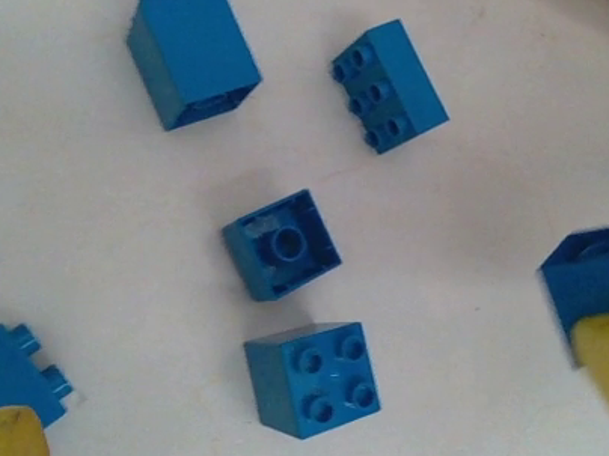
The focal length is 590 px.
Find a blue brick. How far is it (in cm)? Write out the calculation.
Position in the image: (187, 44)
Edge pixels: (139, 71), (239, 29)
Apparent size = √((239 − 139)² + (71 − 29)²) = 108 px
Real size ≈ 4.0 cm
Distance from the camera = focal length × real size ÷ apparent size = 590 × 4.0 ÷ 108 = 21.9 cm
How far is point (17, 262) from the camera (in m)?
0.194
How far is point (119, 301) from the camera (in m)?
0.207
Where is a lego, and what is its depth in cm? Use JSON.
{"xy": [311, 373], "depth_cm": 19.1}
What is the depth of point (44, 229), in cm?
20.0
